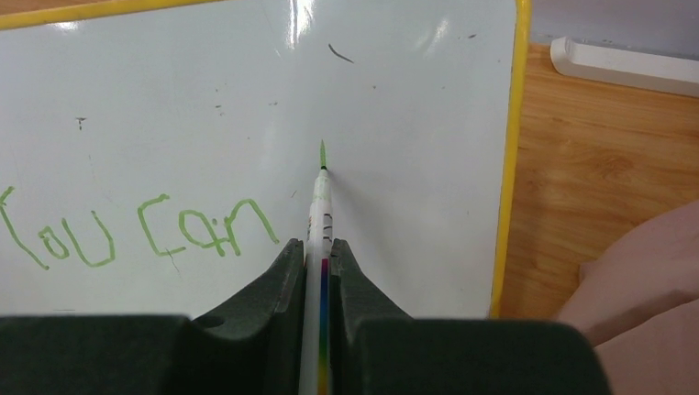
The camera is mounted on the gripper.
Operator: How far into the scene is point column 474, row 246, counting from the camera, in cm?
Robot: Around 21.5 centimeters
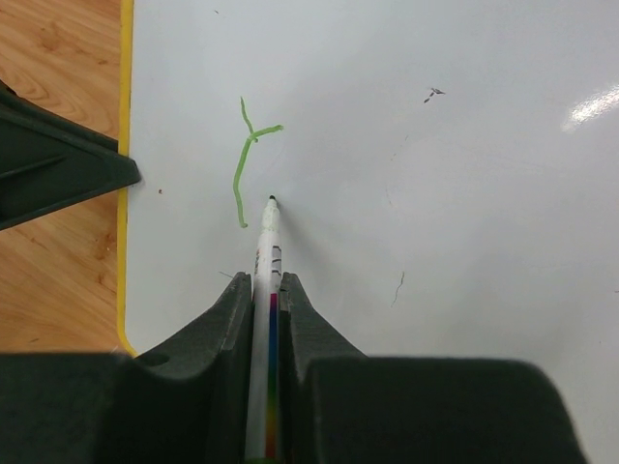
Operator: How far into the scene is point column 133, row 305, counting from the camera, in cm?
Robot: Around 25.8 centimeters
